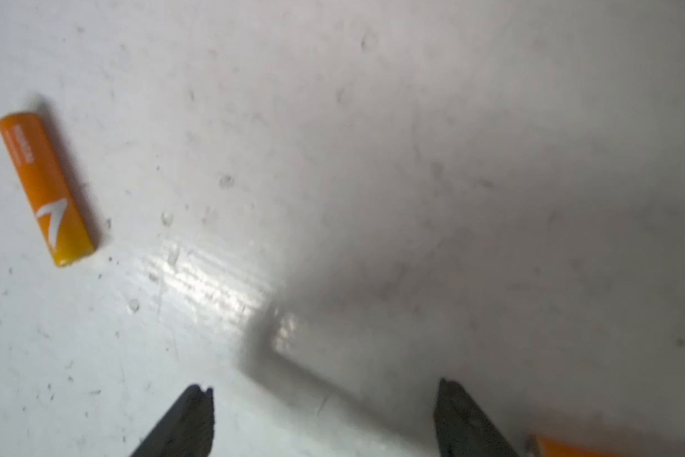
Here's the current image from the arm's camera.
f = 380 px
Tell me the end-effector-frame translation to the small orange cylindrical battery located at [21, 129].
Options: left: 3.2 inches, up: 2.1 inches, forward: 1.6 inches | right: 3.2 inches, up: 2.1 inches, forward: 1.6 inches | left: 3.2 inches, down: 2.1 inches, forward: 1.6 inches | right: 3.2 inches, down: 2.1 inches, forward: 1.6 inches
left: 3.2 inches, up: 2.1 inches, forward: 1.6 inches
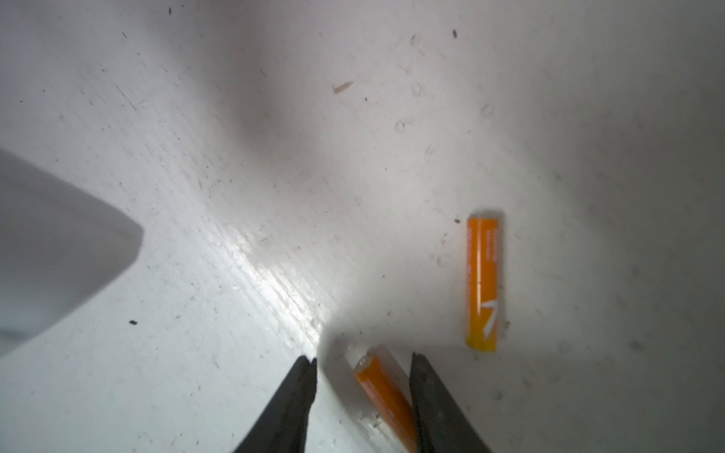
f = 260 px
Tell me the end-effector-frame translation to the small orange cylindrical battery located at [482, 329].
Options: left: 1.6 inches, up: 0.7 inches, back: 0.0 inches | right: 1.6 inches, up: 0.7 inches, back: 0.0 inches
right: 1.6 inches, up: 0.7 inches, back: 0.0 inches
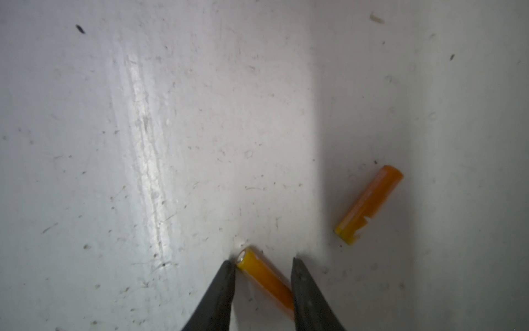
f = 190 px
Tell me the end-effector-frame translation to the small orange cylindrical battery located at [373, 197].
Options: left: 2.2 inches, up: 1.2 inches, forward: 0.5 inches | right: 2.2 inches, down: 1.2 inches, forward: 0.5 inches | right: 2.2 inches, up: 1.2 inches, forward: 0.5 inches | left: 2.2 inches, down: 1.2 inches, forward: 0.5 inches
right: 2.2 inches, up: 1.2 inches, forward: 0.5 inches
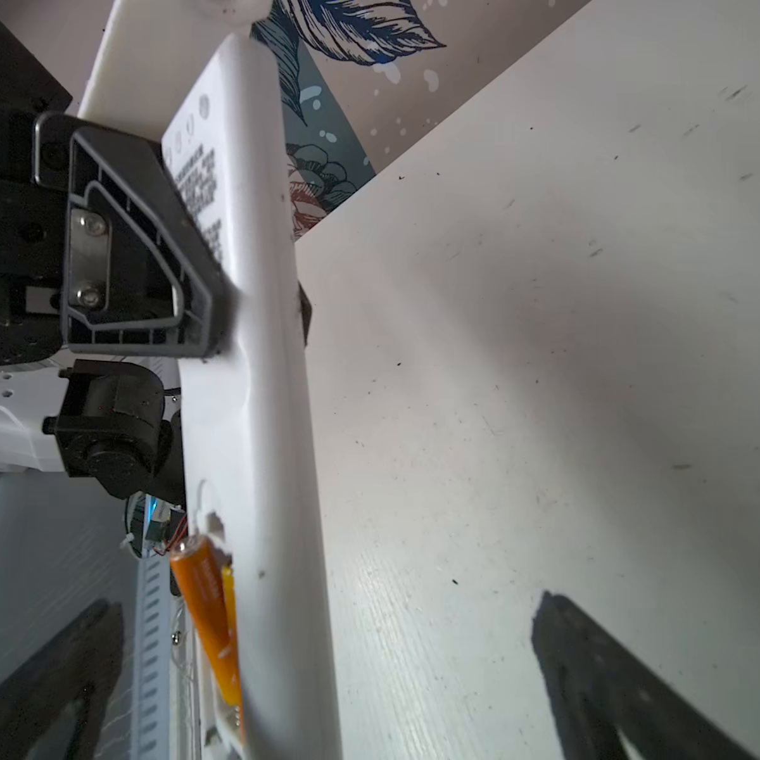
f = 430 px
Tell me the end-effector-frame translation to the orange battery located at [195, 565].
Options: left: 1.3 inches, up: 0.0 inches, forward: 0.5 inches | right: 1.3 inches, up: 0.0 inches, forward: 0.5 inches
left: 1.3 inches, up: 0.0 inches, forward: 0.5 inches
